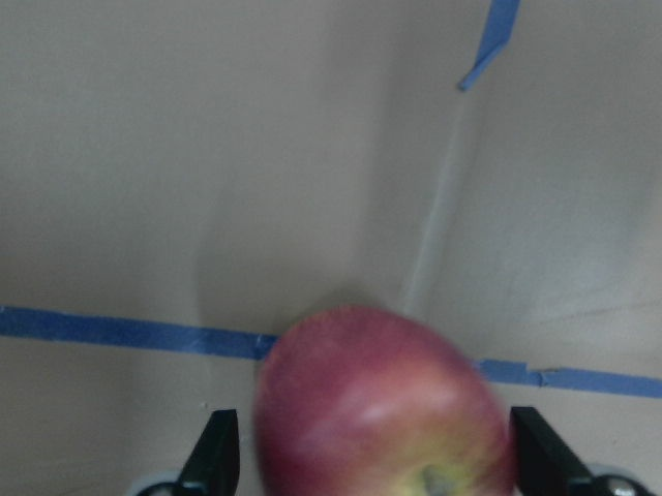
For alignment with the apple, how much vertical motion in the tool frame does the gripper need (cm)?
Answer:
Up: 2.1 cm.
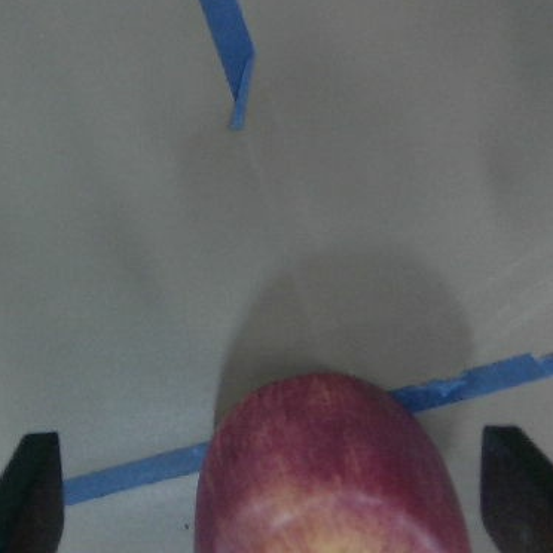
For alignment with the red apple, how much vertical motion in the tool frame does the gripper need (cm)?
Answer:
Down: 1.0 cm.
